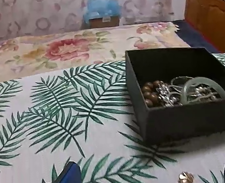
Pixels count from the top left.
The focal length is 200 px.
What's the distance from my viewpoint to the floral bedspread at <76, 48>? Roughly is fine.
1148 millimetres
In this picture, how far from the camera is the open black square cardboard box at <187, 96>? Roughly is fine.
232 millimetres
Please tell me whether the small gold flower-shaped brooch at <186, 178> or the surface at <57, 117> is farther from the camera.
The surface at <57, 117>
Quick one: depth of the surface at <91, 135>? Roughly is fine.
232 millimetres
